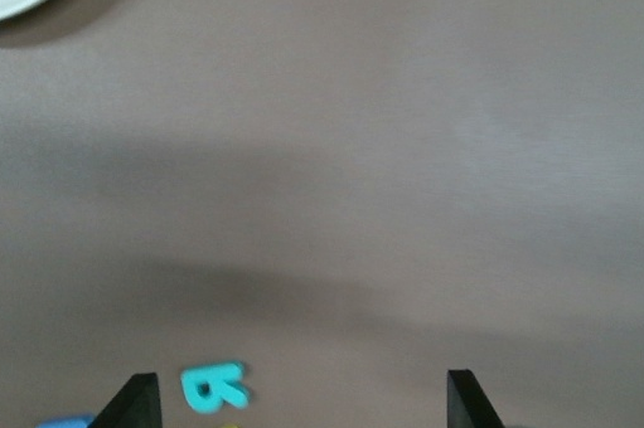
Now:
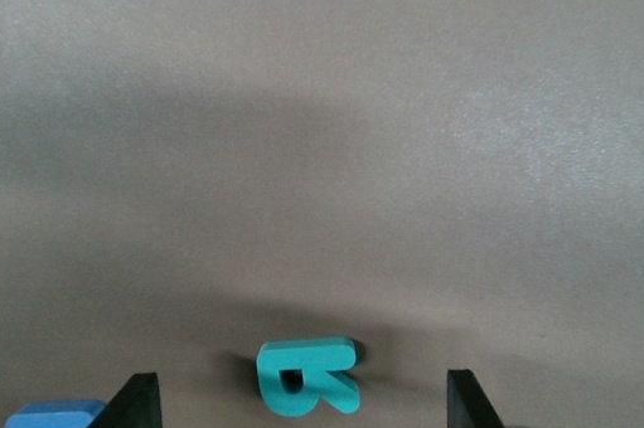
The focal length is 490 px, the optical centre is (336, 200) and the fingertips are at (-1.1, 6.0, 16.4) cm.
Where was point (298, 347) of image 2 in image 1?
[206, 369]
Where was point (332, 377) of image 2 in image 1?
[228, 386]
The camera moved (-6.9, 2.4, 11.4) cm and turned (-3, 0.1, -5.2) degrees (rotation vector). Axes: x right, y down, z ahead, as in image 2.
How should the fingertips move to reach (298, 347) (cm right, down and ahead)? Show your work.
Match in image 1: (206, 369)
Lens distortion: small
With the camera's turn undone = (206, 369) rotated by (3, -0.1, 5.2) degrees = (194, 329)
Parallax in x = 194 - 298 = -104 px
Pixels from centre = 194 - 336 = -142 px
Depth = (focal length * move right - pixels from centre * move ahead) / parallax = (490 * (-6.9) - (-142) * 11.4) / (-104) = (-3381 - (-1618.8)) / (-104) = -1762.2 / (-104) = 16.9 cm
Right of the camera = (x - centre x) * depth / focal length = (298 - 336) * 16.9 / 490 = -1.3 cm
Down from the camera = (y - centre y) * depth / focal length = (347 - 200) * 16.9 / 490 = 5.1 cm
From the fingertips = (right, down, depth) - fingertips = (-1.3, 5.1, 16.9) - (-1.1, 6.0, 16.4) = (-0.2, -0.9, 0.5) cm
Is that point where the fingertips would close? maybe
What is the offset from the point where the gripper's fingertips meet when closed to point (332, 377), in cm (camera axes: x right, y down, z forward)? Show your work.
Match in image 1: (228, 386)
Lens distortion: small
With the camera's turn undone = (228, 386) rotated by (3, -0.1, 5.2) degrees = (214, 347)
Parallax in x = 214 - 332 = -118 px
Pixels from centre = 214 - 336 = -122 px
Depth = (focal length * move right - pixels from centre * move ahead) / parallax = (490 * (-6.9) - (-122) * 11.4) / (-118) = (-3381 - (-1390.8)) / (-118) = -1990.2 / (-118) = 16.9 cm
Right of the camera = (x - centre x) * depth / focal length = (332 - 336) * 16.9 / 490 = -0.1 cm
Down from the camera = (y - centre y) * depth / focal length = (377 - 200) * 16.9 / 490 = 6.1 cm
From the fingertips = (right, down, depth) - fingertips = (-0.1, 6.1, 16.9) - (-1.1, 6.0, 16.4) = (1.0, 0.1, 0.5) cm
Is that point where the fingertips would close? yes
